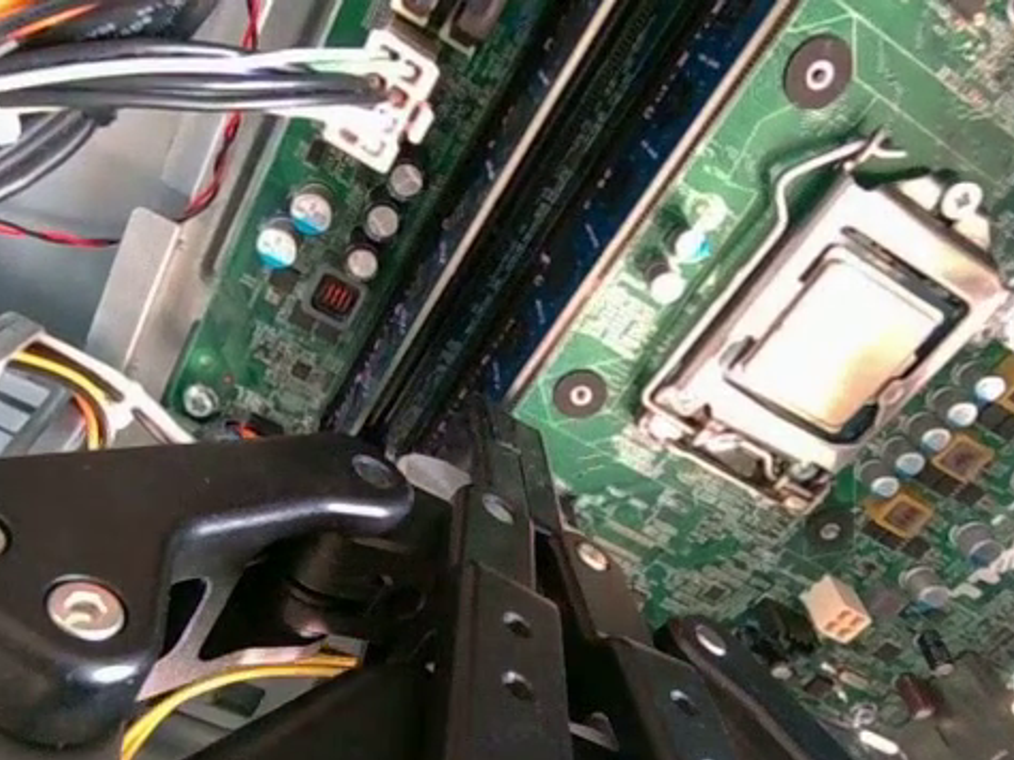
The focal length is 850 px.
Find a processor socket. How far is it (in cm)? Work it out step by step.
Position in the image: (865, 293)
Edges: (739, 482), (930, 178)
Span in pixels = sqrt((930 - 739)^2 + (482 - 178)^2) = 359 px
Real span: about 7.3 cm
Depth = focal length * real span / span in pixels = 850 * 7.3 / 359 = 17.3 cm
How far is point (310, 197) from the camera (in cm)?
15.9
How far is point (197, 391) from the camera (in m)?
0.189
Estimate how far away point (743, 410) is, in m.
0.187
